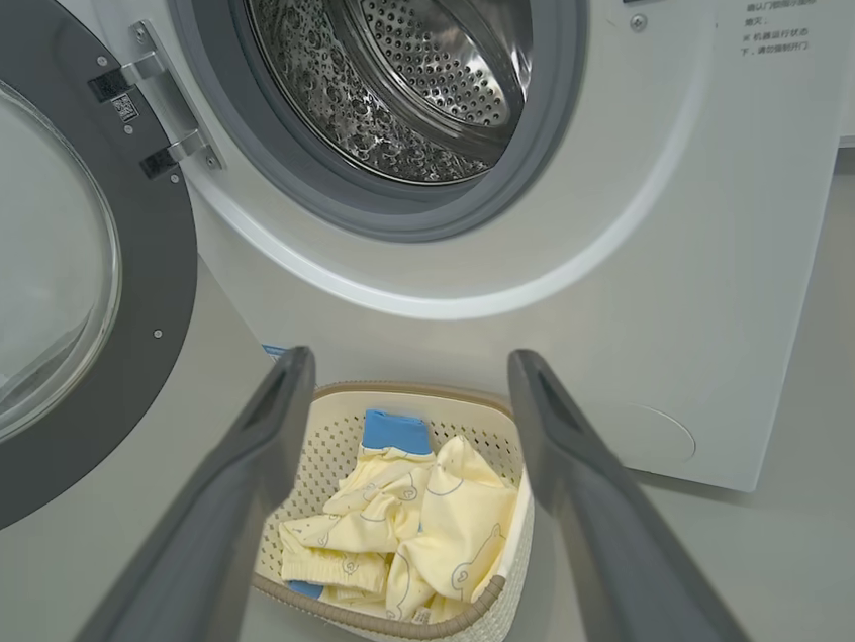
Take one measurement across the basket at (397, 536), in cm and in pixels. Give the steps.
Actual size ≈ 22.6 cm
Edges: (372, 639), (435, 388)
Apparent size = √((435 - 372)² + (639 - 388)²) = 259 px
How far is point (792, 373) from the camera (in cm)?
54.0
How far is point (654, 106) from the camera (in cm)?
27.4
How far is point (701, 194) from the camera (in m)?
0.28
